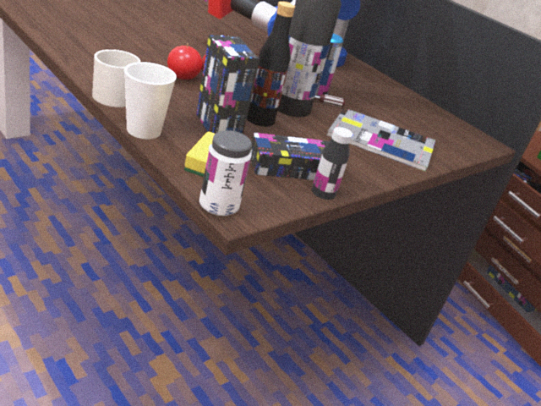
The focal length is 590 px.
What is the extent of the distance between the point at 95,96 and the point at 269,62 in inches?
12.92

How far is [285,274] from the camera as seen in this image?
1.80m

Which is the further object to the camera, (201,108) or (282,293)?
(282,293)

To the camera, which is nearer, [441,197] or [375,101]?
[375,101]

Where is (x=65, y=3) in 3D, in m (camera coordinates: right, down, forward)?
(-0.514, -0.499, 1.474)

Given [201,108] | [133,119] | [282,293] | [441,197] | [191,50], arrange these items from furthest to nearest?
[282,293] → [441,197] → [191,50] → [201,108] → [133,119]

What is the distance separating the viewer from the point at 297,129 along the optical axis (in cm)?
117.4

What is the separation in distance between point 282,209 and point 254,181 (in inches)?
3.24

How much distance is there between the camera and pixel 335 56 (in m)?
1.29

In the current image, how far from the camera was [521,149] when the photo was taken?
4.318 feet

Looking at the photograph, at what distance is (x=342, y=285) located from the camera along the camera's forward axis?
1.82 m

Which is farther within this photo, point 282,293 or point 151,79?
point 282,293

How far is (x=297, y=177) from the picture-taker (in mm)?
1015

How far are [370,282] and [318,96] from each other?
68.7 cm

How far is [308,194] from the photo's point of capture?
98.3 cm

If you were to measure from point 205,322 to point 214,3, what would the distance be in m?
0.81

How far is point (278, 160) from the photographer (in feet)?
3.24

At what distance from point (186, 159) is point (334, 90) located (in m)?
0.57

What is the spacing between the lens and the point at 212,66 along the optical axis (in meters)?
1.04

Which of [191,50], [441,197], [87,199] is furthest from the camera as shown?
[87,199]

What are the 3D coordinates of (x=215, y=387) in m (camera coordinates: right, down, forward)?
(-0.132, 0.441, 1.404)

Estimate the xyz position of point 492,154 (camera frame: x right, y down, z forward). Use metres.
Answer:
(0.485, -0.106, 1.285)

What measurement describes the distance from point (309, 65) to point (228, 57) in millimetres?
234
